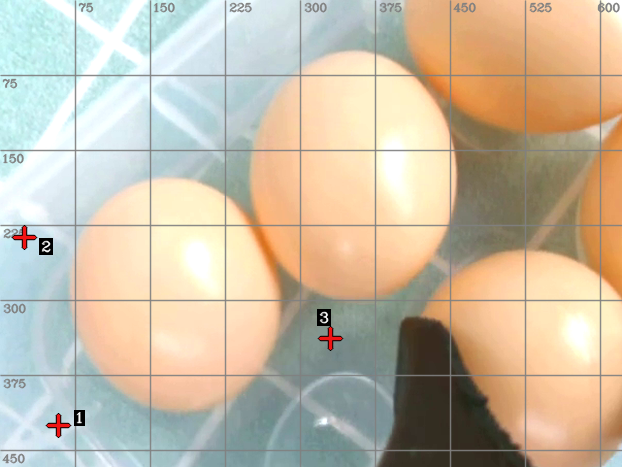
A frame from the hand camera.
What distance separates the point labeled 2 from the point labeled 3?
About 89 mm

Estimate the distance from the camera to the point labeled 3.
About 166 mm

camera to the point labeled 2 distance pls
About 175 mm

